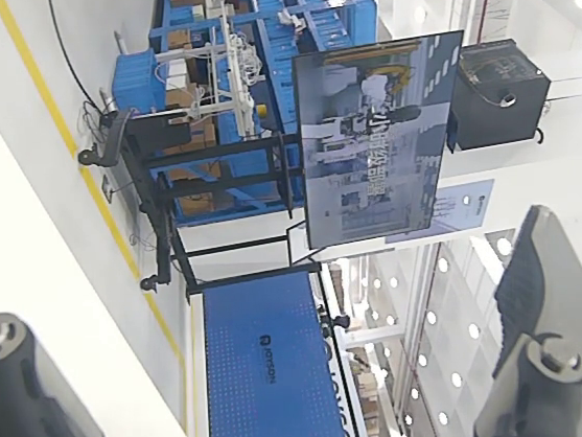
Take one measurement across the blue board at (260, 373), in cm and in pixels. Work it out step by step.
Actual size ≈ 90.9 cm
Opposite edges: (207, 384), (327, 360)
Size in the image = √((327 − 207)² + (384 − 360)²) = 122 px
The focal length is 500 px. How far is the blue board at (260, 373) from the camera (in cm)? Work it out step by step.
Distance = focal length × actual size ÷ size in the image = 500 × 90.9 ÷ 122 = 372.5 cm
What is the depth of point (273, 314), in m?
4.056
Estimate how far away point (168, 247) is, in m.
3.138
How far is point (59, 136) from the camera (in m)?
2.128
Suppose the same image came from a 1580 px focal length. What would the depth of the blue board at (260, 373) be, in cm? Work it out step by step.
Distance = focal length × actual size ÷ size in the image = 1580 × 90.9 ÷ 122 = 1177.2 cm
